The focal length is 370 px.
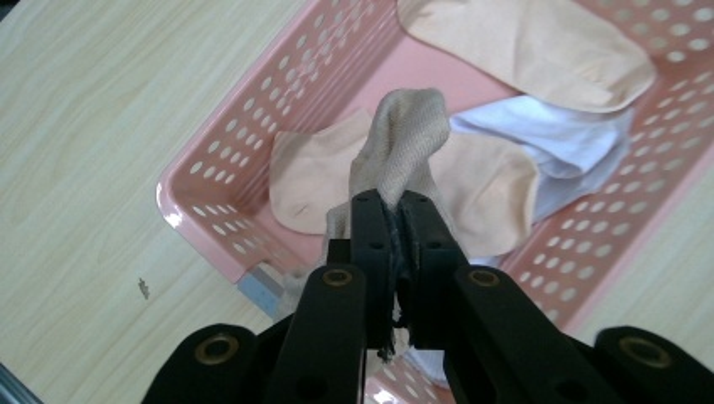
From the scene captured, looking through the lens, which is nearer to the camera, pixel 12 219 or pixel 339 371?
pixel 339 371

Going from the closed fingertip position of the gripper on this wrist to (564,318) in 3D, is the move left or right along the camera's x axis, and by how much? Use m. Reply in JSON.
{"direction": "right", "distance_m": 0.096}

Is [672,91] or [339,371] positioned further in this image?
[672,91]

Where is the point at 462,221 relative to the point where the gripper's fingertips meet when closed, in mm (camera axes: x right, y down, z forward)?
(59, 5, 126)

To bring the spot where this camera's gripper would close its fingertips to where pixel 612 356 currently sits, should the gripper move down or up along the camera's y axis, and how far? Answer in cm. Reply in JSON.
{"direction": "down", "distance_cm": 1.6}

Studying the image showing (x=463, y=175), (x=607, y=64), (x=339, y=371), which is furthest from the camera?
(x=607, y=64)

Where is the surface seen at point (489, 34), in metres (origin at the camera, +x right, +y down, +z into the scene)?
(0.096, -0.122, 0.264)

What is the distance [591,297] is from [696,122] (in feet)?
0.40

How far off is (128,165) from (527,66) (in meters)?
0.30

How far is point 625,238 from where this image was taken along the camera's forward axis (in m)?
0.19

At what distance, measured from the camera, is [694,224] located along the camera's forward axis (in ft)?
0.86

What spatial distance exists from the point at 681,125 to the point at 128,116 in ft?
1.20

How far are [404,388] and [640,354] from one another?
15.5 centimetres

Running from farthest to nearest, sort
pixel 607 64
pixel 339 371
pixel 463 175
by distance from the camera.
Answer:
pixel 607 64 > pixel 463 175 > pixel 339 371

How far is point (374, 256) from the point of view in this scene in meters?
0.08

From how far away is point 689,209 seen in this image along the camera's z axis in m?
0.26

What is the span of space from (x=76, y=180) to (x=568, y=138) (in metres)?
0.35

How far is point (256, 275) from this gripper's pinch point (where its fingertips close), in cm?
10.0

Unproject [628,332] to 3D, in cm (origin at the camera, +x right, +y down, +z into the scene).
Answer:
(4.5, 2.2, 6.0)

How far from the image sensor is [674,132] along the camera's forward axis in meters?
0.22

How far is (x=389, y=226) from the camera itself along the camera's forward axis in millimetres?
102

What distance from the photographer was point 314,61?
232 millimetres

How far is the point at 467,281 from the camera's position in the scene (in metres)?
0.07

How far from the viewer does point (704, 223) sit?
26.4 centimetres

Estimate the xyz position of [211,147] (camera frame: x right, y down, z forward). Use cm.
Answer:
(-8.1, -3.1, 20.3)

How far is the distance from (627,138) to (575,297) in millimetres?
129

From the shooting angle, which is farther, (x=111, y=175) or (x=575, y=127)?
(x=111, y=175)
